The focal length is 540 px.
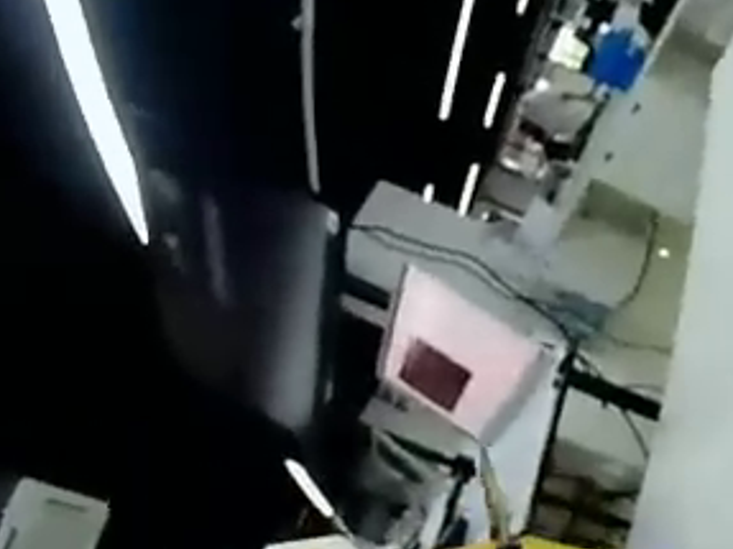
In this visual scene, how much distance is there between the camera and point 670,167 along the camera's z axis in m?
2.534

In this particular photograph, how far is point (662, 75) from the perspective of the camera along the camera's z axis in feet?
7.355

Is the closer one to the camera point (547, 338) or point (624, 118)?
point (547, 338)

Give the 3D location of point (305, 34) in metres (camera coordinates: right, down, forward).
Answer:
(-0.455, -1.502, 3.203)

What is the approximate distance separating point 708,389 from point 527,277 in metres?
3.677

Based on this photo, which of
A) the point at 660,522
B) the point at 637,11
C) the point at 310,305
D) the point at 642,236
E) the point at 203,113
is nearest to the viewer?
the point at 660,522

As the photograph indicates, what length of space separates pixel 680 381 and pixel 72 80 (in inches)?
79.35

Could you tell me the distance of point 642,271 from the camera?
357.7 cm

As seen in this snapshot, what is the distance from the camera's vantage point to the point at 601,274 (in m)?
3.664

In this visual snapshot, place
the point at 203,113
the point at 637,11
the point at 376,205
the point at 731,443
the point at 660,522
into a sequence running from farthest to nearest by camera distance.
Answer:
the point at 376,205, the point at 203,113, the point at 637,11, the point at 660,522, the point at 731,443

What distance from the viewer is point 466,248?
15.558 ft

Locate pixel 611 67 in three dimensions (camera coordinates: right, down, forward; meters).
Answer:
(1.219, -1.115, 2.486)

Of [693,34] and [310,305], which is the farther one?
[693,34]

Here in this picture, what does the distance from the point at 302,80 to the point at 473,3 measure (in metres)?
2.454

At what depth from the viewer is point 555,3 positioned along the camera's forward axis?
4.959 metres

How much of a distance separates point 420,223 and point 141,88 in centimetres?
311.0

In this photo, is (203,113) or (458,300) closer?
(458,300)

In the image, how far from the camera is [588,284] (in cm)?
368.6

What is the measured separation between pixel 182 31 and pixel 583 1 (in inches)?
164.50

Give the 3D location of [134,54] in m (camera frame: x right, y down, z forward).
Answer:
(-1.173, -1.037, 2.302)

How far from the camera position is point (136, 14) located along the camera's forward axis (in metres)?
2.185

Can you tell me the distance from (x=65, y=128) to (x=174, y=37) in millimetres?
741

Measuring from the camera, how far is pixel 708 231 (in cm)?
64.2
